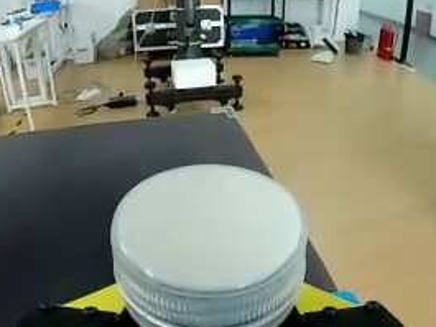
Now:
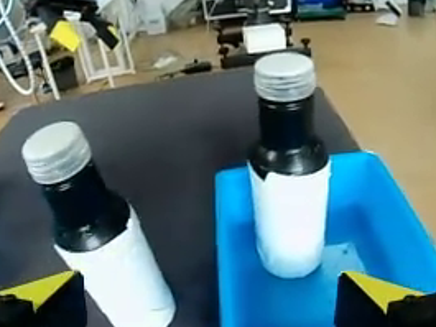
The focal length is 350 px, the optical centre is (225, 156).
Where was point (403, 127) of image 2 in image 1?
[339, 172]
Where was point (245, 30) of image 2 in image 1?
[174, 64]
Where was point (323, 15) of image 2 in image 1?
[256, 51]
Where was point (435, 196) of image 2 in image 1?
[375, 248]
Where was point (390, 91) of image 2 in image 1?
[325, 132]
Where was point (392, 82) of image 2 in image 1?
[327, 124]
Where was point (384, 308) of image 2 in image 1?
on the gripper
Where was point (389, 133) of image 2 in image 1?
[323, 179]
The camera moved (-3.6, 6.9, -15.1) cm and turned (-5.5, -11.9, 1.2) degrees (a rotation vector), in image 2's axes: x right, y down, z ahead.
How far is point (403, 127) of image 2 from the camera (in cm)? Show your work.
Match in image 1: (339, 172)
Lens distortion: too large to triangulate
Depth by eye ≈ 182.7 cm
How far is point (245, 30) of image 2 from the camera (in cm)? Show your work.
Match in image 1: (174, 64)
Lens distortion: too large to triangulate
Depth by eye ≈ 246.7 cm
